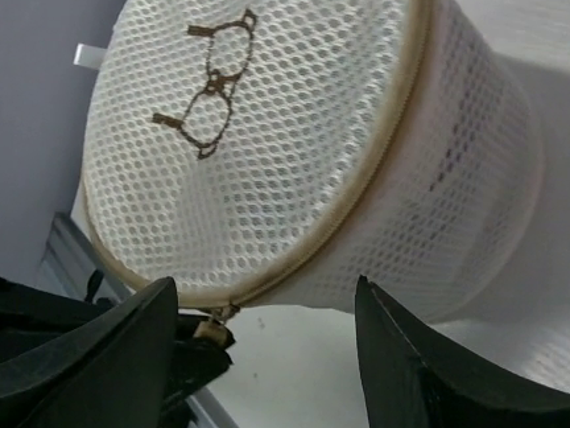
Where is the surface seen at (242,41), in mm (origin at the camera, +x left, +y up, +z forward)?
(16, 62, 190)

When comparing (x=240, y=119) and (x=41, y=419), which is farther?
(x=240, y=119)

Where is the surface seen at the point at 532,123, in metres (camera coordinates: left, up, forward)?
(-0.114, 0.042, 0.239)

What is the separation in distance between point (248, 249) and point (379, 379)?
6.8 cm

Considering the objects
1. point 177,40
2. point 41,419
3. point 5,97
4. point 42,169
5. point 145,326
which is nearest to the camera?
point 41,419

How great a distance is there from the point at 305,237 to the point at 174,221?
0.196ft

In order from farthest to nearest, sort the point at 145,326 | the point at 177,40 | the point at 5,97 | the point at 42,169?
the point at 42,169 > the point at 5,97 > the point at 177,40 > the point at 145,326

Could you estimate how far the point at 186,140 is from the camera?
0.198m

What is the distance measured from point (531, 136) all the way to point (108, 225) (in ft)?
0.622

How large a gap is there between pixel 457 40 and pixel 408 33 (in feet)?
0.079

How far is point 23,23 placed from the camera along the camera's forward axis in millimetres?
596

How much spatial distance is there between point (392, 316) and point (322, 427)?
0.260m

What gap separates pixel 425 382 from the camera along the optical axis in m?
0.078

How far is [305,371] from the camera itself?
35.8 centimetres

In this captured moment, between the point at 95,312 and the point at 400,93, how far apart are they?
0.393ft

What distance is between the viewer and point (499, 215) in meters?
0.227

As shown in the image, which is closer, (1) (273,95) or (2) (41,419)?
(2) (41,419)

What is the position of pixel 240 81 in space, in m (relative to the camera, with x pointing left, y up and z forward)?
(0.016, 0.048, 0.188)

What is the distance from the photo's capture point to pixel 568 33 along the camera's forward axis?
258mm

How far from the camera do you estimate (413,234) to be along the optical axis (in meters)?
0.178

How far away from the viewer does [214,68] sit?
0.197 meters

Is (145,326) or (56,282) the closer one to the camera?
(145,326)

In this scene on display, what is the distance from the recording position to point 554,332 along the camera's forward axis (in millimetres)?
246
